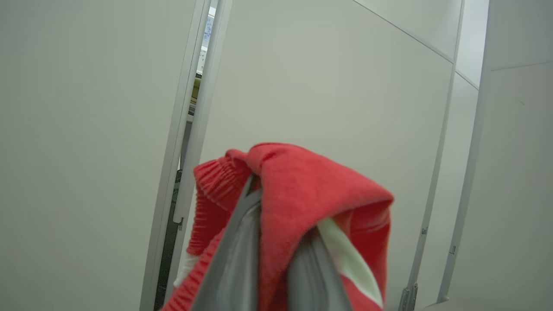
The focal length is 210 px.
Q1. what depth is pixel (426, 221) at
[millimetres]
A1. 922 millimetres from the camera.

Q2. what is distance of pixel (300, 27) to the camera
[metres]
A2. 0.590 metres, roughly.

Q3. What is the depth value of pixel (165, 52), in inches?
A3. The camera is 18.3 inches from pixel (165, 52).

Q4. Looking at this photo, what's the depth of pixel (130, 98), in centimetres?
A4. It's roughly 44.7 centimetres from the lens.

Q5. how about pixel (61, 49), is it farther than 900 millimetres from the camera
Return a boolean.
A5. False

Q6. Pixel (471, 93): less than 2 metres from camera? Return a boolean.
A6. True

